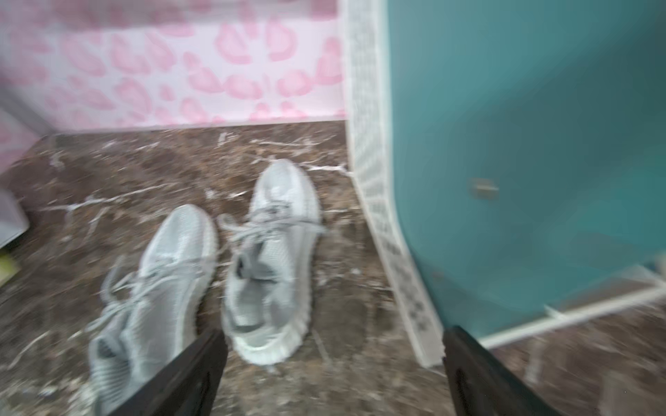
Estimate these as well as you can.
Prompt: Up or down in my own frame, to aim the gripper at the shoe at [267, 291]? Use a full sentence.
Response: In the gripper's own frame, pointing straight at the shoe at [267, 291] requires the gripper to move down.

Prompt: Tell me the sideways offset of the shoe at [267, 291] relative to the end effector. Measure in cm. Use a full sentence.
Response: With respect to the gripper tips, the lateral displacement of the shoe at [267, 291] is 6.5 centimeters left.

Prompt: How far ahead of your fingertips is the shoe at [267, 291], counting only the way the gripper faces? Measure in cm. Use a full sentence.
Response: Along the gripper's pointing direction, the shoe at [267, 291] lies ahead of the fingertips by 11.3 centimeters.

